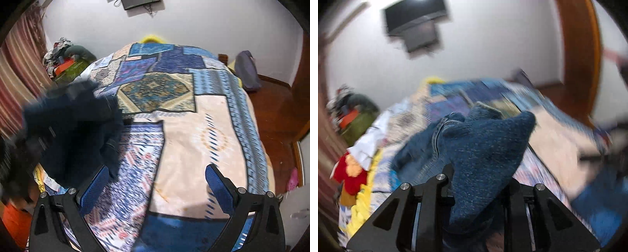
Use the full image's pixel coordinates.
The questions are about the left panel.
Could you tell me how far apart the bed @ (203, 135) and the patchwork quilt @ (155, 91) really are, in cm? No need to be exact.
18 centimeters

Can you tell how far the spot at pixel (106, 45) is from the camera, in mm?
1187 millimeters

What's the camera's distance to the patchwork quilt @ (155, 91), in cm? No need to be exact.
32 centimeters

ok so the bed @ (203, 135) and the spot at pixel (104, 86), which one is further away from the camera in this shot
the spot at pixel (104, 86)

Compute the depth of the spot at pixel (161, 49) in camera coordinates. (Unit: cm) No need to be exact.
55 centimeters

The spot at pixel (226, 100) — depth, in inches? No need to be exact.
11 inches

